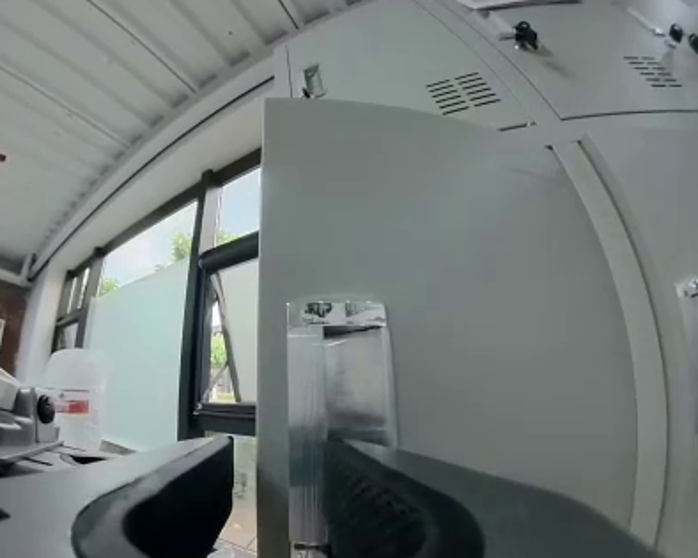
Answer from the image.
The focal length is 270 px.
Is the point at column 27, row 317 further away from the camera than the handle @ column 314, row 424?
Yes
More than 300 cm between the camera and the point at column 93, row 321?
No
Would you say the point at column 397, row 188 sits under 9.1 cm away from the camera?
No
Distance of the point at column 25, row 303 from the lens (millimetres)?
1916
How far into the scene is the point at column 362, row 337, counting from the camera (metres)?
0.115
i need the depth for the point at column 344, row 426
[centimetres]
10.2
